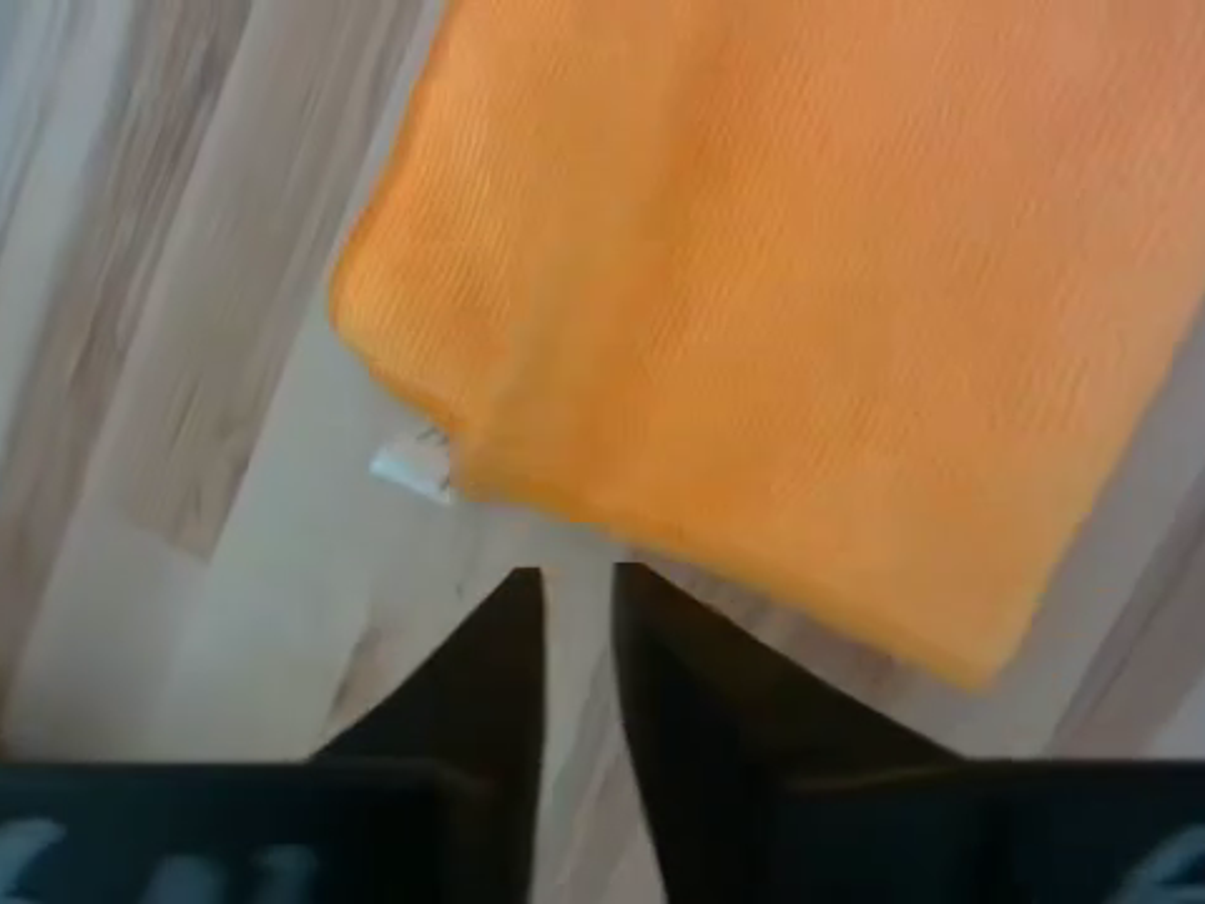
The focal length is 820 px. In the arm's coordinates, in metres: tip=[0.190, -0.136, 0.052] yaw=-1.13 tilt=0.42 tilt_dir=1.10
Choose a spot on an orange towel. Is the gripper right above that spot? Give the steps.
Orange towel: at (787, 247)
Spot straight below the gripper: (620, 553)
Gap right in the image ≈ 0.031 m
Gap up in the image ≈ 0.059 m
Image right, in the arm's axes = (cos(yaw), sin(yaw)) = (cos(-1.13), sin(-1.13)) = (0.427, -0.904)
Image up, in the arm's axes = (-sin(yaw), cos(yaw)) = (0.904, 0.427)
Move = gap right · image right + gap up · image up = 0.031 · (0.427, -0.904) + 0.059 · (0.904, 0.427) = (0.067, -0.003) m
Goal = tip + move = (0.190, -0.136) + (0.067, -0.003) = (0.257, -0.139) m
Distance to move = √(0.067² + (-0.003)²) = 0.067 m
Lined up (within 0.02 m)? 0.067 ≥ 0.02, so no
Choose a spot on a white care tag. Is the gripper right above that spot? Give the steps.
White care tag: at (415, 455)
Spot straight below the gripper: (620, 553)
Gap right in the image ≈ -0.051 m
Gap up in the image ≈ 0.019 m
Image right, in the arm's axes = (cos(yaw), sin(yaw)) = (cos(-1.13), sin(-1.13)) = (0.427, -0.904)
Image up, in the arm's axes = (-sin(yaw), cos(yaw)) = (0.904, 0.427)
Move = gap right · image right + gap up · image up = -0.051 · (0.427, -0.904) + 0.019 · (0.904, 0.427) = (-0.005, 0.054) m
Goal = tip + move = (0.190, -0.136) + (-0.005, 0.054) = (0.185, -0.082) m
Distance to move = √((-0.005)² + 0.054²) = 0.054 m
Lined up (within 0.02 m)? 0.054 ≥ 0.02, so no
